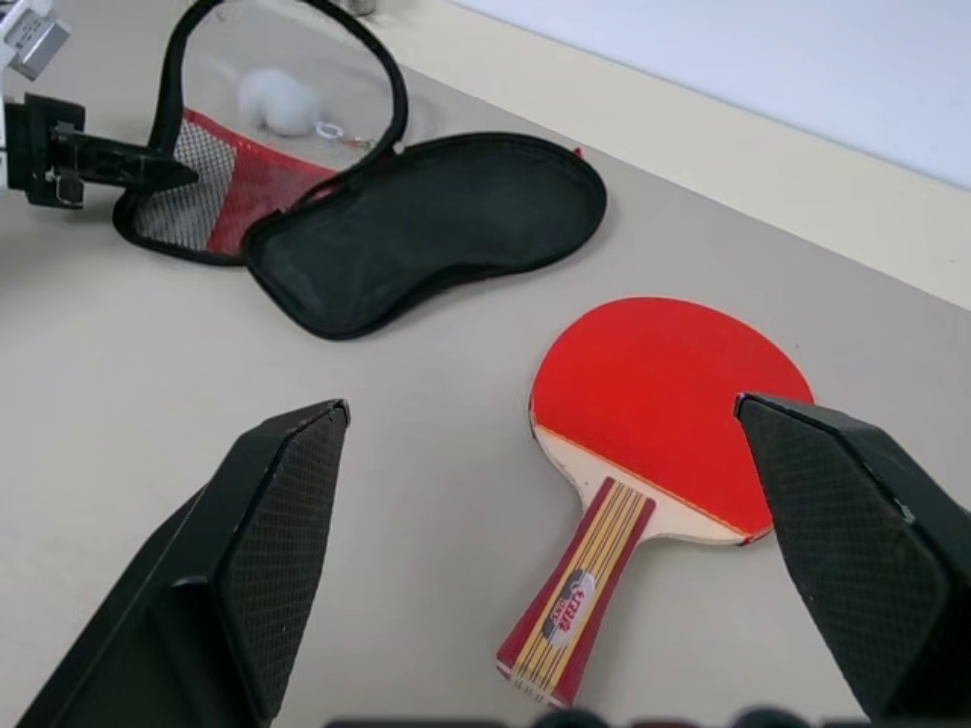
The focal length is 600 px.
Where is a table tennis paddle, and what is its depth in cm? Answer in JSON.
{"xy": [639, 385], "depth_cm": 33.0}
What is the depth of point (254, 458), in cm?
7.5
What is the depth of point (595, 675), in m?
0.236
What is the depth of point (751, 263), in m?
0.425
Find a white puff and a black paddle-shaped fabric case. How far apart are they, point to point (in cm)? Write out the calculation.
White puff: pixel (278, 102), depth ≈ 46.6 cm
Black paddle-shaped fabric case: pixel (440, 216), depth ≈ 41.7 cm
Difference in the image plane ≈ 16.6 cm
Depth difference = 46.6 - 41.7 = 4.9 cm
Straight-line distance = √(difference in the image plane² + depth difference²) = √(16.6² + 4.9²) = 17.3 cm
